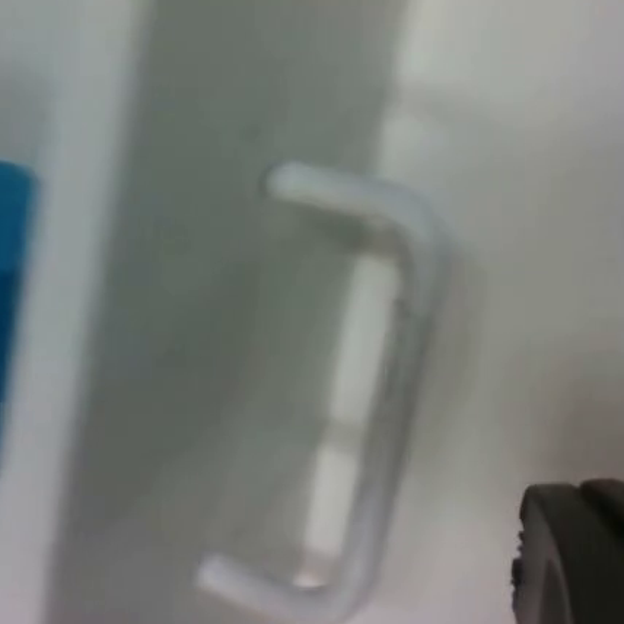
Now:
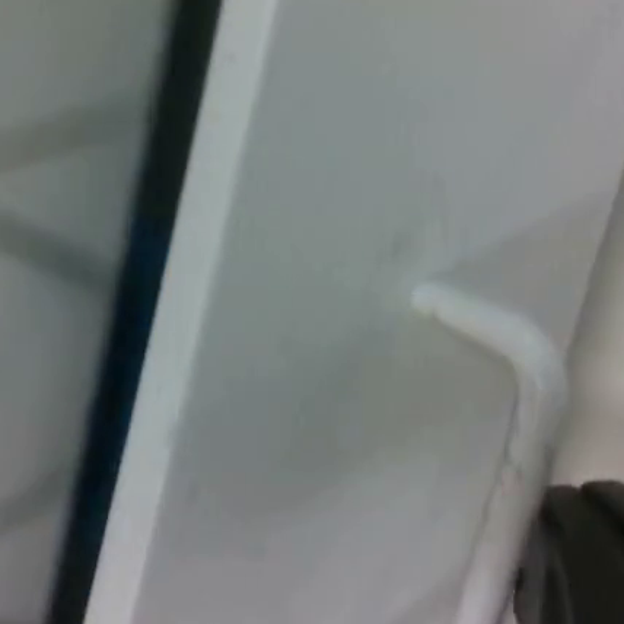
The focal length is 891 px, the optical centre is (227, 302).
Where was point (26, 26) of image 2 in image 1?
out of view
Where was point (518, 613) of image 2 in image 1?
on the gripper
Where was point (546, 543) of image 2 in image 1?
on the gripper
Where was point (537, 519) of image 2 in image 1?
on the gripper
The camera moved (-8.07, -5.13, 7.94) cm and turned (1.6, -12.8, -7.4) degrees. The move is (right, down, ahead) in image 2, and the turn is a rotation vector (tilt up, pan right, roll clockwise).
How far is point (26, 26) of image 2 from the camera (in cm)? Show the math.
In image 1: out of view, so can't triangulate
Depth ~ 13.2 cm
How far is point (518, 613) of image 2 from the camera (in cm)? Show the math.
In image 1: it moves with the camera, so can't triangulate
Depth ~ 11.0 cm
